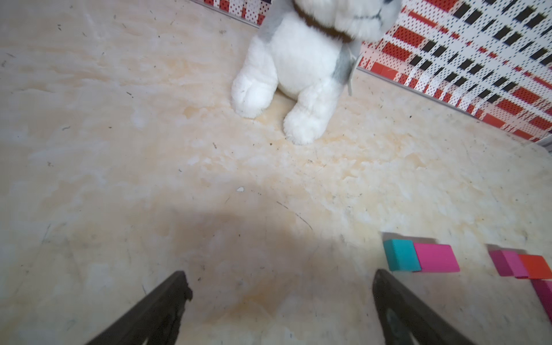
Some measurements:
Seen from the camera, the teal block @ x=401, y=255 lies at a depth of 21 cm.
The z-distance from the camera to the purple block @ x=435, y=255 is 22 cm.
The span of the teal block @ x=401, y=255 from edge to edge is 3 cm.
